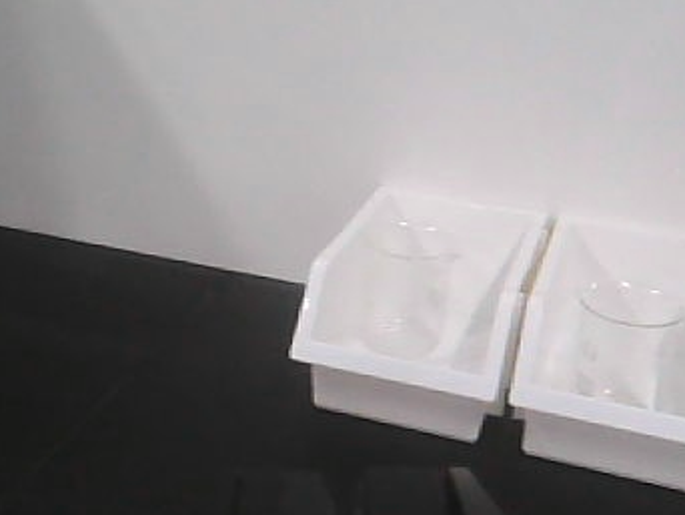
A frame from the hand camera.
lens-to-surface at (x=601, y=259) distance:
85.0 centimeters
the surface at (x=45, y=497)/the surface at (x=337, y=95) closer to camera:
the surface at (x=45, y=497)
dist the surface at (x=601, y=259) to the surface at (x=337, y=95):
27.2 centimeters
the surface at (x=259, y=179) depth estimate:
93.9 centimeters
